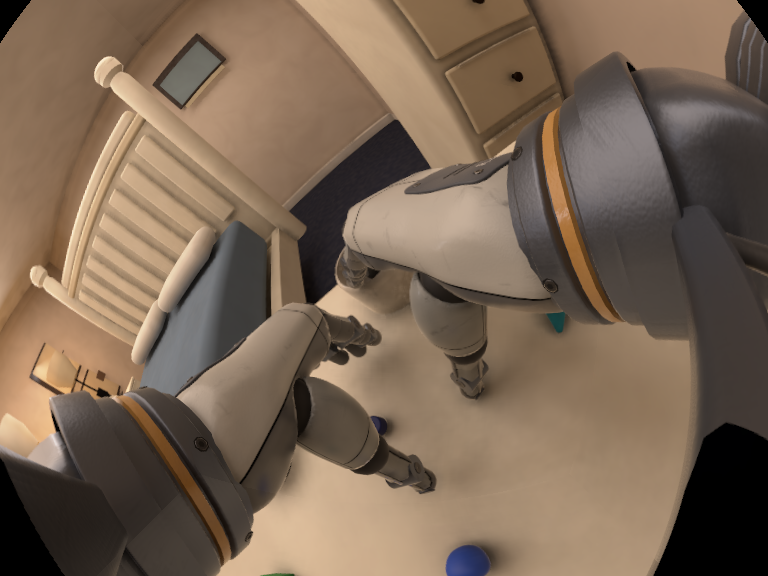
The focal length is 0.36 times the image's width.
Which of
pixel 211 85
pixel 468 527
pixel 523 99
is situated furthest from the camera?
pixel 211 85

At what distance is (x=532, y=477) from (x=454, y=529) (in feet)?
0.200

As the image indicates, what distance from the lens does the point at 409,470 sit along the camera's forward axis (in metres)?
0.119

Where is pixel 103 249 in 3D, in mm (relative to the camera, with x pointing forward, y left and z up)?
(1275, 2111, 290)

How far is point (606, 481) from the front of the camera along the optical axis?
0.296ft

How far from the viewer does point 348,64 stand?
216.7 centimetres

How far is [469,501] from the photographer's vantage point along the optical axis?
0.431ft

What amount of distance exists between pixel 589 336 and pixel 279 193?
322.6 cm

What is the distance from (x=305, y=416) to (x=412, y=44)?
2.323 ft

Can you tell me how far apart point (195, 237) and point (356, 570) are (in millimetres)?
1692

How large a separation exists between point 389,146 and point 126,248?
2402mm

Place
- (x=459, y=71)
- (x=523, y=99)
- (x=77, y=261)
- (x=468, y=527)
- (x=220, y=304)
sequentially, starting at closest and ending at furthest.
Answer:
(x=468, y=527)
(x=459, y=71)
(x=523, y=99)
(x=220, y=304)
(x=77, y=261)

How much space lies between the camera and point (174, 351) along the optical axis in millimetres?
1060

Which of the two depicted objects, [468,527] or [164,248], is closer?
[468,527]

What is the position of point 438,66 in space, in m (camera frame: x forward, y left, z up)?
(0.499, -0.131, 0.531)

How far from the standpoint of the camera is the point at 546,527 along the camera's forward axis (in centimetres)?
9.5

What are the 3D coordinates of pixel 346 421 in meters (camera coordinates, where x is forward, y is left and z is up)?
(0.093, 0.014, -0.049)

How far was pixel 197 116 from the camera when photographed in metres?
1.962

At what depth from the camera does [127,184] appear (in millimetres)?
1161

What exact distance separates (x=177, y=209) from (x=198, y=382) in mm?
1954

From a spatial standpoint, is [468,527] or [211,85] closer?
[468,527]

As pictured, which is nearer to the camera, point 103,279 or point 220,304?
point 220,304

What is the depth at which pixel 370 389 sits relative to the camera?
0.729ft
